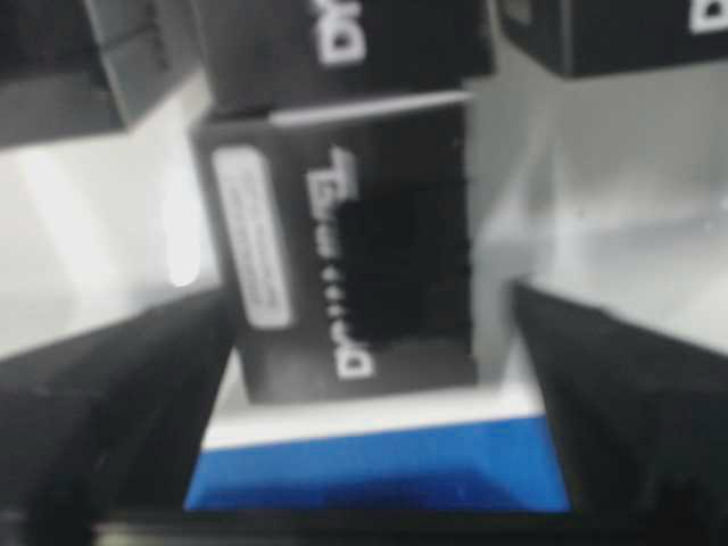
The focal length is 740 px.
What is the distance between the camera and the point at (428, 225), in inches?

approx. 5.1 inches

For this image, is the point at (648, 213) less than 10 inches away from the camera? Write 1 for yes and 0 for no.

1

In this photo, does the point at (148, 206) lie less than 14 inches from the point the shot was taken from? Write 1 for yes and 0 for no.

1

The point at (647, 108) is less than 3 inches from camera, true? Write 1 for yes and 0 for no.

0

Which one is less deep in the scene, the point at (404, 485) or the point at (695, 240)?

the point at (695, 240)

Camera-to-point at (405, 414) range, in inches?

approx. 8.2 inches

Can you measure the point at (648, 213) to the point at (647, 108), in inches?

approx. 1.0 inches

